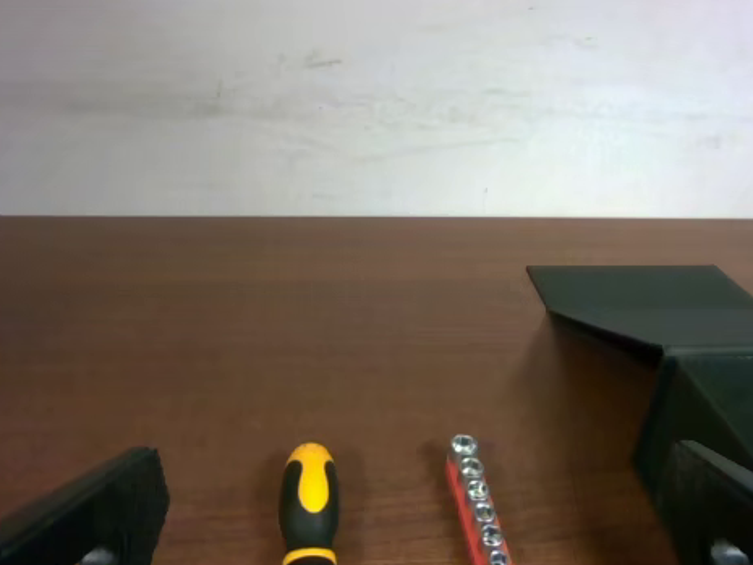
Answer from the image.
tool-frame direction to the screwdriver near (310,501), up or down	down
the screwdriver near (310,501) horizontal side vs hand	left
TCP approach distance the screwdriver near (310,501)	4.3 inches
